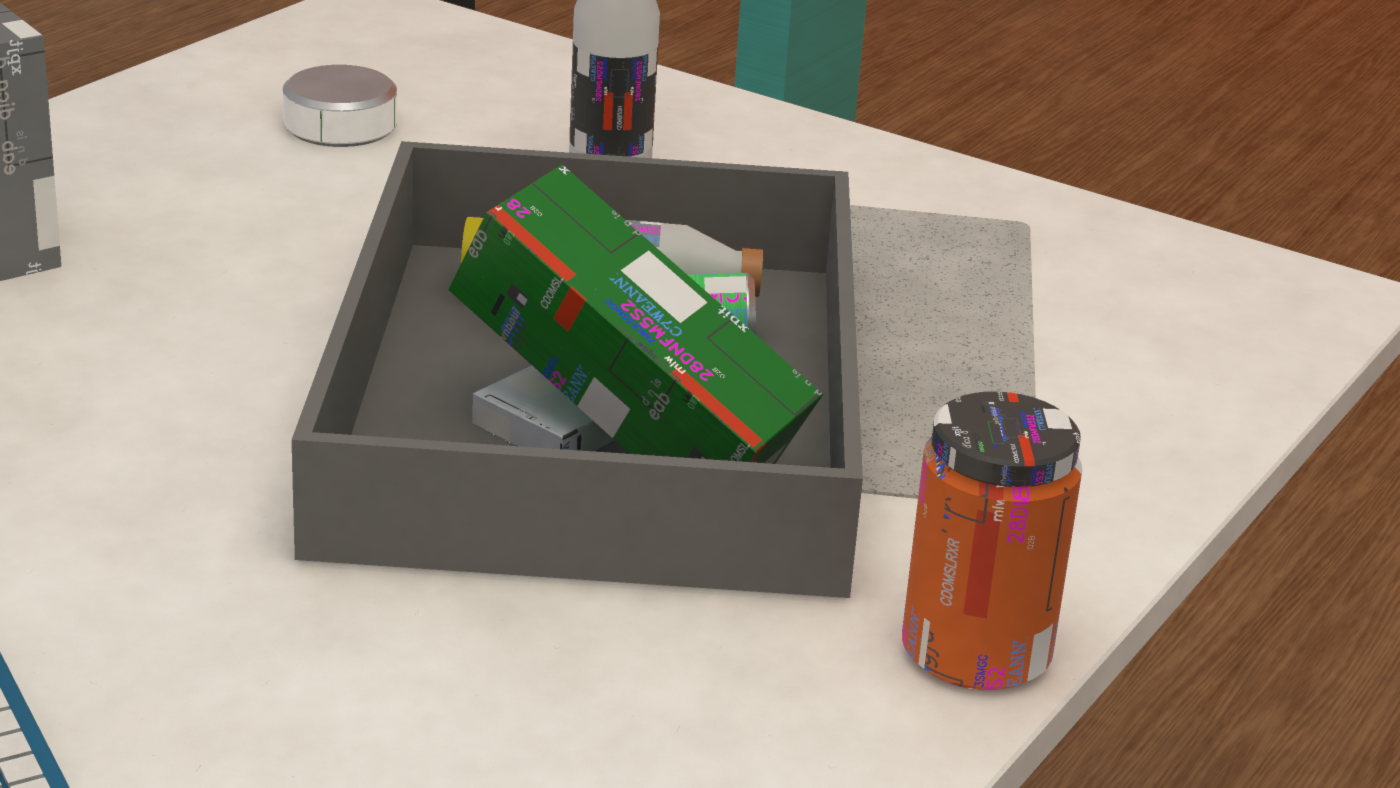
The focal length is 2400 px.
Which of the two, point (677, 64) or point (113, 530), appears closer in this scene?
point (113, 530)

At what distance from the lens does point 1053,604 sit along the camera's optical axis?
1217mm

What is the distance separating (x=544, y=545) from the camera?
1.285 metres

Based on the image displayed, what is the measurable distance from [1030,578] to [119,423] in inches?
21.92

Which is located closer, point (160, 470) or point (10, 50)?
point (160, 470)

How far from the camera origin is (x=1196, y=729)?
235.5cm

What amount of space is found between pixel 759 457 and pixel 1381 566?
1504 mm

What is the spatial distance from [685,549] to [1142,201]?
2.306m

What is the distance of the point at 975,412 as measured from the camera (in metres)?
1.203

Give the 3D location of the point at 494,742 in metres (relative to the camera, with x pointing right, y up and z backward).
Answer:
(-0.100, -0.170, -1.169)

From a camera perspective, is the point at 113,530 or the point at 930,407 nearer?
the point at 113,530

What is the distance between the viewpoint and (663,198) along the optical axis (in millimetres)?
1612

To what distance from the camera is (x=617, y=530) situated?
1.278 metres

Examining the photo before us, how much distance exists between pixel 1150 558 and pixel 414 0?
38.33 inches

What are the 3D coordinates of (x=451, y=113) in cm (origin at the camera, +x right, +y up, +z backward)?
(-19.2, 21.6, -185.4)

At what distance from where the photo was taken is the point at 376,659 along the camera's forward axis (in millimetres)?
1223

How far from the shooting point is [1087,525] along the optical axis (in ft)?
4.520

